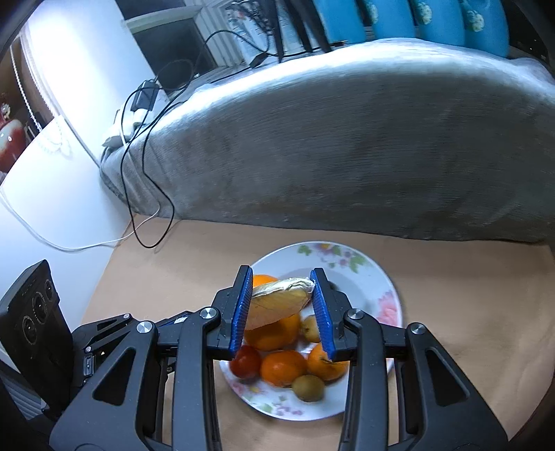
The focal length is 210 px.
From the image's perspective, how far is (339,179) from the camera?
0.608ft

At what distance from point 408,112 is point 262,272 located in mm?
206

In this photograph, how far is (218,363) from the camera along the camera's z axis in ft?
0.643

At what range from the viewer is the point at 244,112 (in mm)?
163

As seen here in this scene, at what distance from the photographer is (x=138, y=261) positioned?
373mm

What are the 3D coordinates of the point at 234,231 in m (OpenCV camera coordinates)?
(-0.069, 0.019, 0.326)

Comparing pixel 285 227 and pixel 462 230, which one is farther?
pixel 285 227

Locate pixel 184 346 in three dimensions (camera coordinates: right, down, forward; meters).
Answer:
(-0.031, 0.041, 0.055)

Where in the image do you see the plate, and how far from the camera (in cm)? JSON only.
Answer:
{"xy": [368, 278], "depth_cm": 17.8}

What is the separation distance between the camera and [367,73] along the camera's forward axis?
105mm

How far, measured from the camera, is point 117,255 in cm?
42.6

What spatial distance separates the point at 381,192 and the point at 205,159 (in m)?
0.190

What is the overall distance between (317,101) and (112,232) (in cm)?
57.5

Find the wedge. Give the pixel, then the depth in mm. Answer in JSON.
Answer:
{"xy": [278, 302], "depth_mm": 115}

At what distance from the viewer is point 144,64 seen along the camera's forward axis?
422 mm

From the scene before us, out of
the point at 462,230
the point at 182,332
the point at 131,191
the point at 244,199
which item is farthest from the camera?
the point at 131,191

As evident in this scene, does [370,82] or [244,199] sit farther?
[244,199]

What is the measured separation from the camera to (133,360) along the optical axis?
0.164ft

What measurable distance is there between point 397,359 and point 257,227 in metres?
0.267
